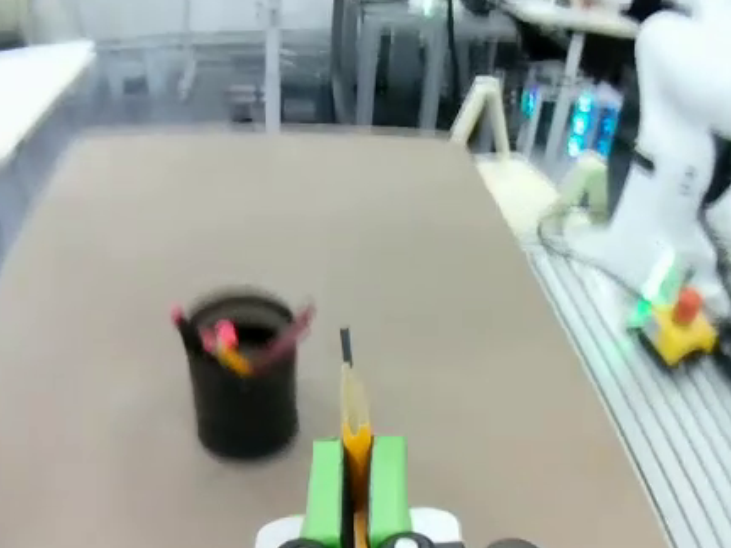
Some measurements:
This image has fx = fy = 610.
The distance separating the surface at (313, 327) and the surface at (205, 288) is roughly 12 centimeters.
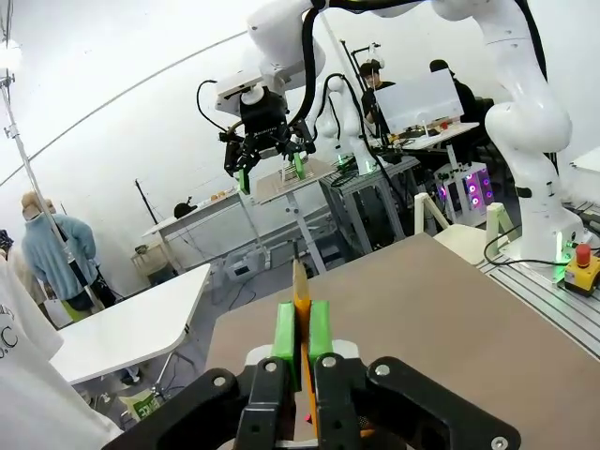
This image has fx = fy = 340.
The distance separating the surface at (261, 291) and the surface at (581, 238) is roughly 297 centimeters.
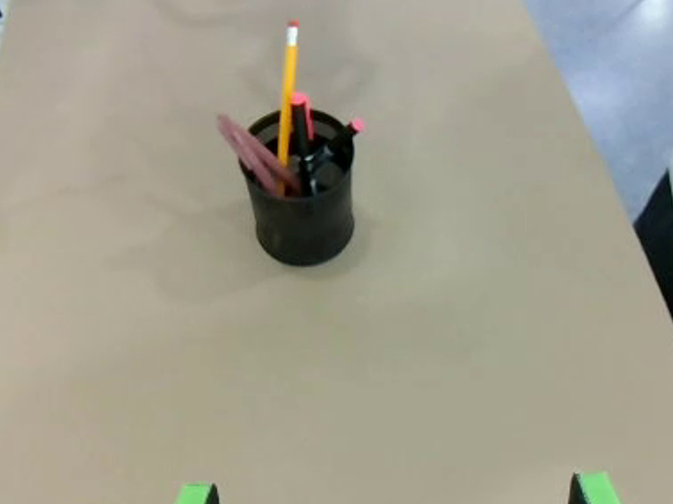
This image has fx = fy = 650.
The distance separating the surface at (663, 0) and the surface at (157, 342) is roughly 236 centimeters.
